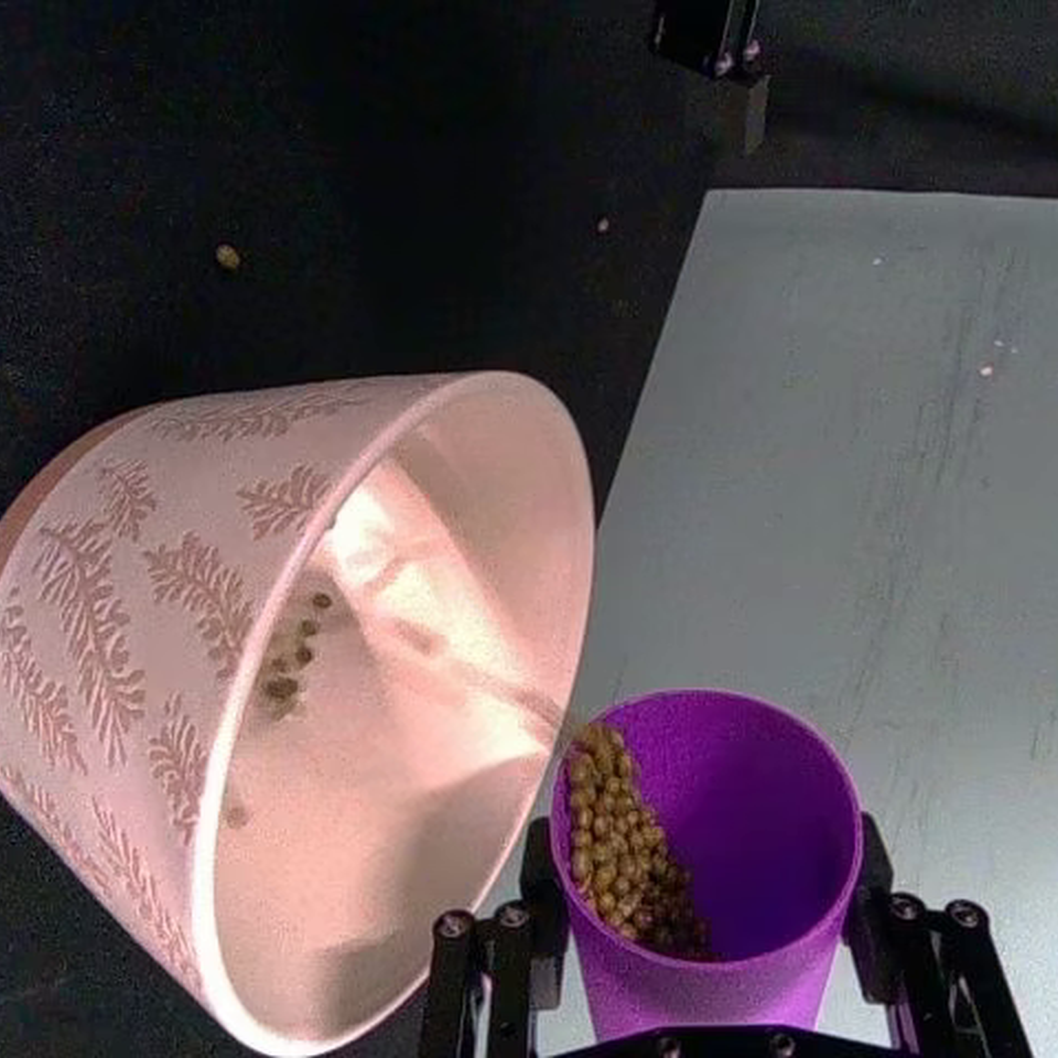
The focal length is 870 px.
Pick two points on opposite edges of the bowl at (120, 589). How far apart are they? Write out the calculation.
Real span ≈ 12.1 cm
Edge pixels: (80, 879), (559, 400)
Apparent span = sqrt((559 - 80)^2 + (879 - 400)^2) = 677 px
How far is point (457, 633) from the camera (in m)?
0.24
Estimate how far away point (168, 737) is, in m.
0.12
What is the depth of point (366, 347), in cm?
24.9
